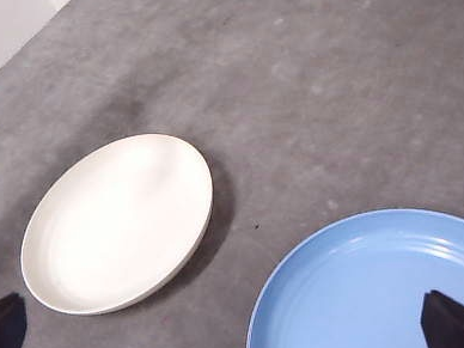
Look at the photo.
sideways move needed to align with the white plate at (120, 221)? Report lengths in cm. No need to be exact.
Looks like 10 centimetres left.
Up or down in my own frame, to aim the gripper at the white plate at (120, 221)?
Shift down.
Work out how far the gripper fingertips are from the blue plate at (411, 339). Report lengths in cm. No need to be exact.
About 28 centimetres.
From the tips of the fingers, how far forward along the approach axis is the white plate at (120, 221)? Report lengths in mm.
374 millimetres from the fingertips.
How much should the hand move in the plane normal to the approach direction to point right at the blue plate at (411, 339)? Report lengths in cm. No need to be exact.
Go 13 centimetres right and 16 centimetres down.
